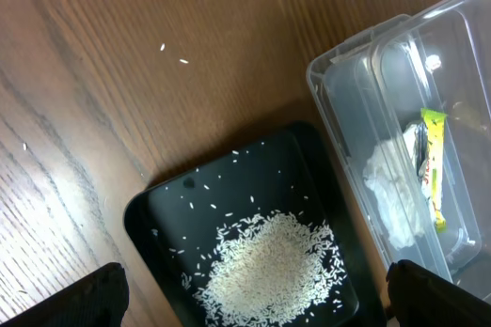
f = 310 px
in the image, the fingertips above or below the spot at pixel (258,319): above
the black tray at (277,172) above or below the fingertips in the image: above
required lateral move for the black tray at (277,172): right
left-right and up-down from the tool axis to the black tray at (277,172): right: 0.02m, down: 0.07m
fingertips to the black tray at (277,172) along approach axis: 0.21m
